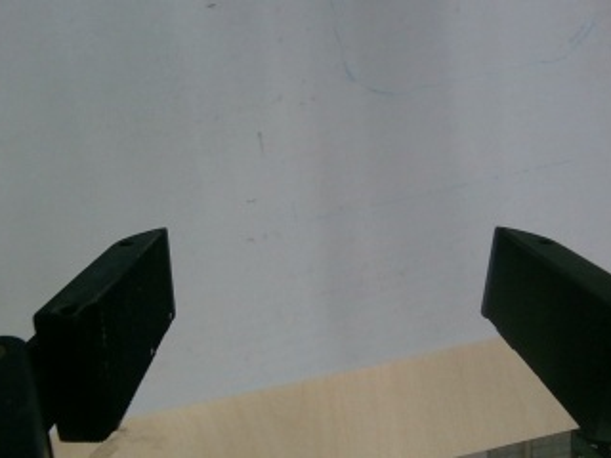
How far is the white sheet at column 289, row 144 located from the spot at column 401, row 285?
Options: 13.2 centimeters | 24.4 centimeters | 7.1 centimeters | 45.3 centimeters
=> 13.2 centimeters
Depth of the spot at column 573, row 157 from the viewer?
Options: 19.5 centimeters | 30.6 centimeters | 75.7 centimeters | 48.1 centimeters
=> 30.6 centimeters
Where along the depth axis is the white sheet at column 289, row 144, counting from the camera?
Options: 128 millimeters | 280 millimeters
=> 280 millimeters
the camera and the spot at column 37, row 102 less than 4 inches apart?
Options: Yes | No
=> No
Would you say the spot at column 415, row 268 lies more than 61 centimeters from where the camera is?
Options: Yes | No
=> No
